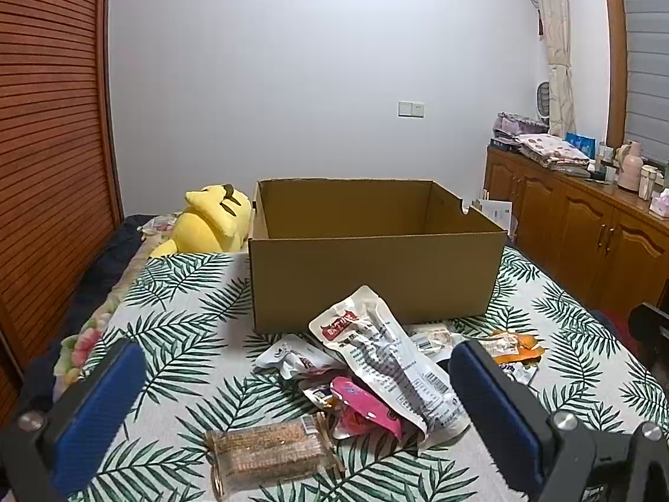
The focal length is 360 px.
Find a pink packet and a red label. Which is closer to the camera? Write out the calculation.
Pink packet: at (347, 391), depth ≈ 28.5 cm
Red label: at (337, 327), depth ≈ 33.4 cm
Comparison: 28.5 < 33.4
Closer: pink packet
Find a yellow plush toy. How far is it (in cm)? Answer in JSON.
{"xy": [215, 220], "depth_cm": 107.2}
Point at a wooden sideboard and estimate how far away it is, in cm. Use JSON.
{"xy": [590, 233], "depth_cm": 129.5}
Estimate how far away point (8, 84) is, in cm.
56.4
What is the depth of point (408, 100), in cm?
209.9
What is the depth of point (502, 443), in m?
0.070
